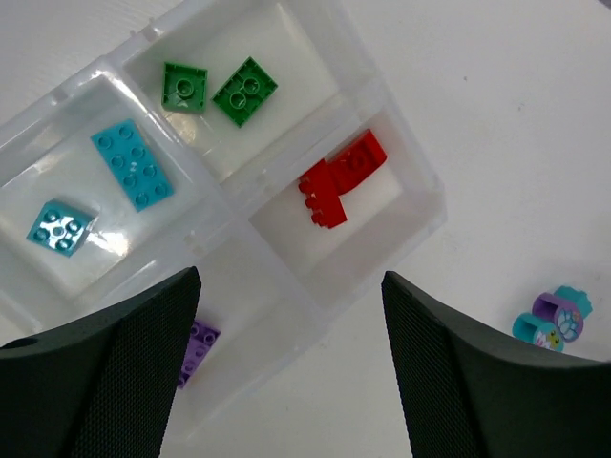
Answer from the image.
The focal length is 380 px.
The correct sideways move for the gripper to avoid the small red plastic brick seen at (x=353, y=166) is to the left.
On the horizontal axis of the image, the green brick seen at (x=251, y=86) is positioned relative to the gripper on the left.
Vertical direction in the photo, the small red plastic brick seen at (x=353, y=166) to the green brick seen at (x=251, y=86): up.
